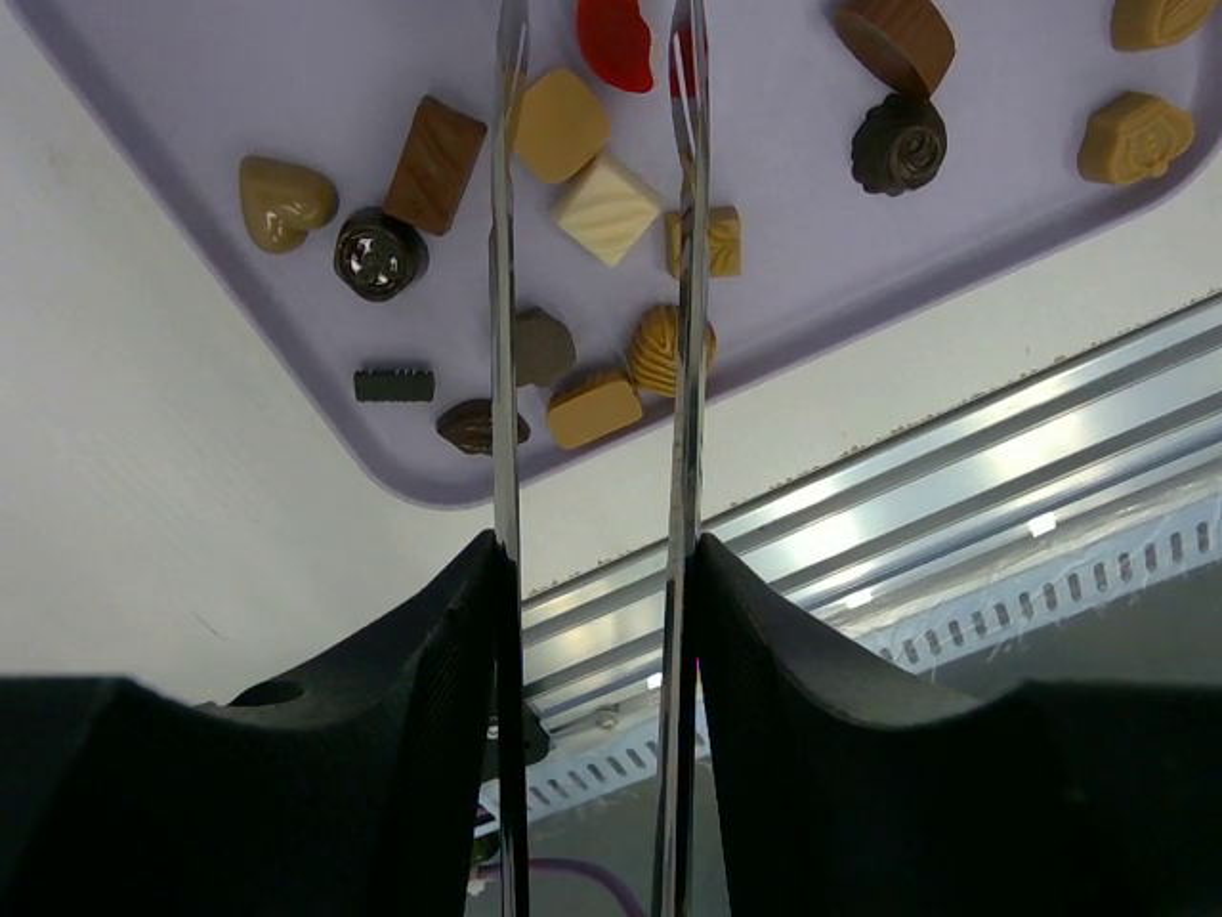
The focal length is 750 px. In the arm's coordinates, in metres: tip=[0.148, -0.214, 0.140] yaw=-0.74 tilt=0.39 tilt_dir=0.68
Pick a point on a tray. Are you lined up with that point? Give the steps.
Tray: at (197, 85)
Where the gripper would land: (578, 357)
Error right in the picture ≈ -0.108 m
Error up in the picture ≈ 0.081 m
Picture right, in the arm's axes = (cos(yaw), sin(yaw)) = (cos(-0.74), sin(-0.74)) = (0.738, -0.674)
Picture up, in the arm's axes = (-sin(yaw), cos(yaw)) = (0.674, 0.738)
Move = error right · picture right + error up · picture up = -0.108 · (0.738, -0.674) + 0.081 · (0.674, 0.738) = (-0.025, 0.133) m
Goal = tip + move = (0.148, -0.214) + (-0.025, 0.133) = (0.123, -0.081) m
Distance to move = √((-0.025)² + 0.133²) = 0.135 m
Lined up (within 0.02 m)? 0.135 ≥ 0.02, so no
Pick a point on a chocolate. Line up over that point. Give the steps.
Chocolate: at (902, 138)
Where the gripper would land: (578, 357)
Error right in the picture ≈ 0.097 m
Error up in the picture ≈ 0.068 m
Picture right, in the arm's axes = (cos(yaw), sin(yaw)) = (cos(-0.74), sin(-0.74)) = (0.738, -0.674)
Picture up, in the arm's axes = (-sin(yaw), cos(yaw)) = (0.674, 0.738)
Move = error right · picture right + error up · picture up = 0.097 · (0.738, -0.674) + 0.068 · (0.674, 0.738) = (0.117, -0.015) m
Goal = tip + move = (0.148, -0.214) + (0.117, -0.015) = (0.265, -0.229) m
Distance to move = √(0.117² + (-0.015)²) = 0.118 m
Lined up to begin with (within 0.02 m)? 0.118 ≥ 0.02, so no
